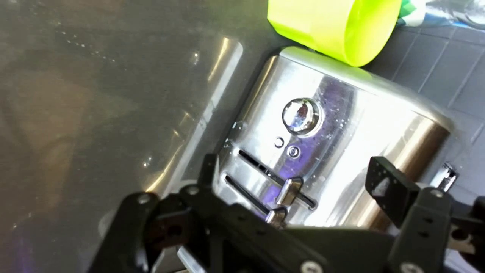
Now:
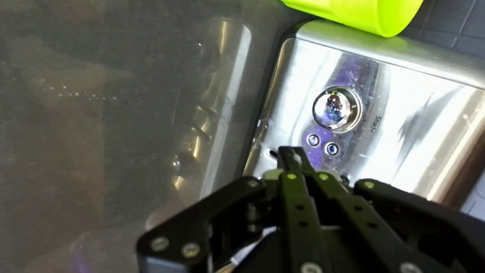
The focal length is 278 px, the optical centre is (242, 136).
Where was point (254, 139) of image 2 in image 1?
[227, 139]
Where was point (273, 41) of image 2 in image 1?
[260, 58]
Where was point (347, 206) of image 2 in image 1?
on the gripper
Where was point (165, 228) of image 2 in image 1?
on the gripper
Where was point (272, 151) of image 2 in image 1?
[241, 150]
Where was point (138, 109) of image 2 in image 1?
[131, 78]
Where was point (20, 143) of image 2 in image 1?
[18, 71]
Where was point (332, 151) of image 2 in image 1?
[293, 153]
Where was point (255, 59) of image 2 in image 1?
[242, 69]
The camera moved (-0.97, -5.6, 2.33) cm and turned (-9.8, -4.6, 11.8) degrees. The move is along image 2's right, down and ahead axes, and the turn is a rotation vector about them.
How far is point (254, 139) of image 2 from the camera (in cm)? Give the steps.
In image 1: (227, 139)
Lens distortion: small
With the camera's turn undone = (227, 139) rotated by (9.8, 4.6, -11.8) degrees = (245, 92)
Shift in y = 92 - 139 = -47 px
Pixels from centre = 92 - 136 = -44 px
Depth = (focal length · move down - pixels from centre · move ahead) / shift = (278 · (-5.6) - (-44) · 2.33) / (-47) = (-1556.8 - (-102.52)) / (-47) = -1454.28 / (-47) = 30.9 cm
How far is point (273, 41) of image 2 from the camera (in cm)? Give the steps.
In image 1: (260, 58)
Lens distortion: small
With the camera's turn undone = (260, 58) rotated by (9.8, 4.6, -11.8) degrees = (262, -1)
Shift in y = -1 - 41 = -42 px
Pixels from centre = -1 - 136 = -137 px
Depth = (focal length · move down - pixels from centre · move ahead) / shift = (278 · (-5.6) - (-137) · 2.33) / (-42) = (-1556.8 - (-319.21)) / (-42) = -1237.59 / (-42) = 29.5 cm
